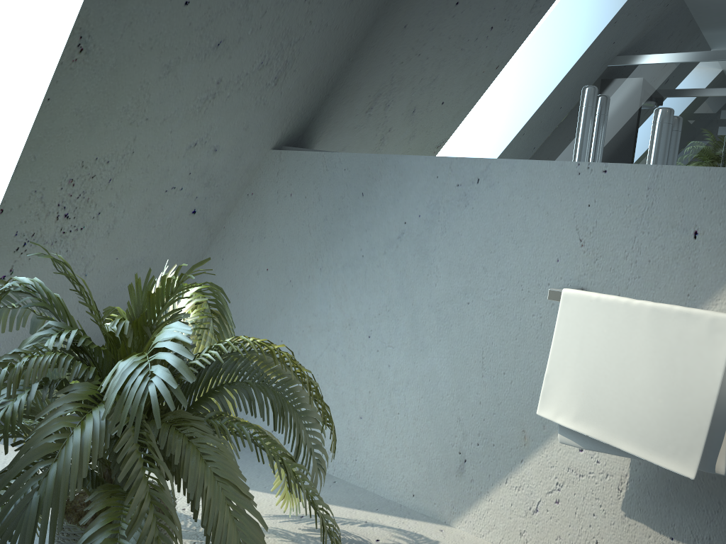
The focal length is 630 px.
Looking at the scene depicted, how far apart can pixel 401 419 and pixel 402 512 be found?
313 millimetres

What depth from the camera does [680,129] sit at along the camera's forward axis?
178 cm

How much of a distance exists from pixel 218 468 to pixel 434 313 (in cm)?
105

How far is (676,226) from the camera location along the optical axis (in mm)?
1684

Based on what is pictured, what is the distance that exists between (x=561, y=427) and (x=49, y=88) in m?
1.72

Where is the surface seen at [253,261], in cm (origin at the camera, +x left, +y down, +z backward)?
(46, -4, -264)

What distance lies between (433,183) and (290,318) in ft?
2.71

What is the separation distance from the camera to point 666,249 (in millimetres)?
1700

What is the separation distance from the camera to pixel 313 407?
5.32ft

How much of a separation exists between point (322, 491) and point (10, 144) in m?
1.55

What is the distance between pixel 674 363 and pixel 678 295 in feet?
0.84

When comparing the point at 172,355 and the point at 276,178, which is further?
the point at 276,178

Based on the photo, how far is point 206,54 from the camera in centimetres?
202

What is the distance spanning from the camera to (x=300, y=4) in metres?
2.11

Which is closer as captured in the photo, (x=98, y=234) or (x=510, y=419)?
(x=510, y=419)

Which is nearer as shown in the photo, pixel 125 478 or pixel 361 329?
pixel 125 478

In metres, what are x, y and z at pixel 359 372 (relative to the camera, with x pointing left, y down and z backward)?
(0.01, 0.37, -2.33)

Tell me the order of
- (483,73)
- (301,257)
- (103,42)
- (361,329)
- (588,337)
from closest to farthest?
(588,337) < (103,42) < (483,73) < (361,329) < (301,257)

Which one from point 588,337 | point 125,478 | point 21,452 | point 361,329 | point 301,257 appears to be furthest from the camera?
point 301,257

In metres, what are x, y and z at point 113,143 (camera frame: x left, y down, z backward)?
(0.82, -0.42, -2.06)

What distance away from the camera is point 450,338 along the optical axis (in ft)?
6.88

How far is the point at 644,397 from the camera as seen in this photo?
155 centimetres

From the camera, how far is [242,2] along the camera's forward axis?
1964 mm
